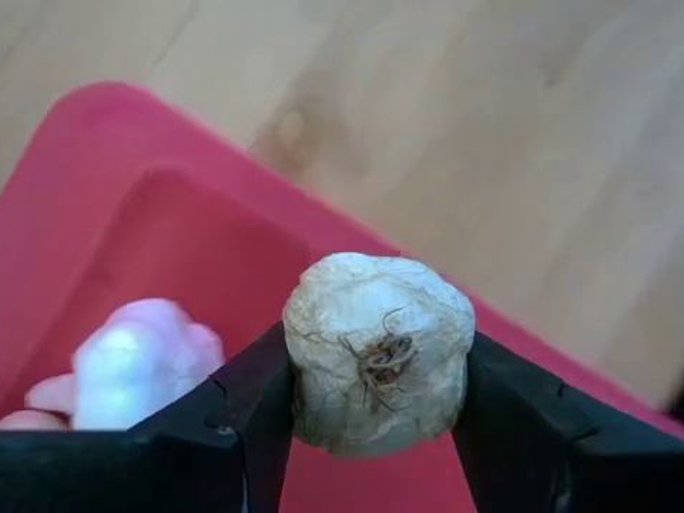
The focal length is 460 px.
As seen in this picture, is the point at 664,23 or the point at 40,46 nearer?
the point at 40,46

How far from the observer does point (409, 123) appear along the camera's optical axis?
0.669 ft

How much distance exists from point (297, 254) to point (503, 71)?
0.12 meters

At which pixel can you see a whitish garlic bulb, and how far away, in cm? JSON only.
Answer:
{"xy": [379, 351], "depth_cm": 8.7}

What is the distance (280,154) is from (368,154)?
1.50 inches

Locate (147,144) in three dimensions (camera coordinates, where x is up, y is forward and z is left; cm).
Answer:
(4.5, 18.1, 7.8)

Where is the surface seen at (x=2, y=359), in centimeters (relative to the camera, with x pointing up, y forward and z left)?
(-4.1, 17.5, 13.6)

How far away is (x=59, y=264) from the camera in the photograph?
177 mm

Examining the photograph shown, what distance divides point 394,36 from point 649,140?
13.5 cm

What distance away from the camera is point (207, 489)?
4.7cm

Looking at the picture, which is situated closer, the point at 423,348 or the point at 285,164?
the point at 423,348

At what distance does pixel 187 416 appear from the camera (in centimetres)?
6.1

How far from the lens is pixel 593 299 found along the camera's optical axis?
0.759ft

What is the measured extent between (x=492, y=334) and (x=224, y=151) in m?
0.15

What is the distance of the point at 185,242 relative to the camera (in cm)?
18.7

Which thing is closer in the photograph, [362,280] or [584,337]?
[362,280]

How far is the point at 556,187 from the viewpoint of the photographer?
22.2cm

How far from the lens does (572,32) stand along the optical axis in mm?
218
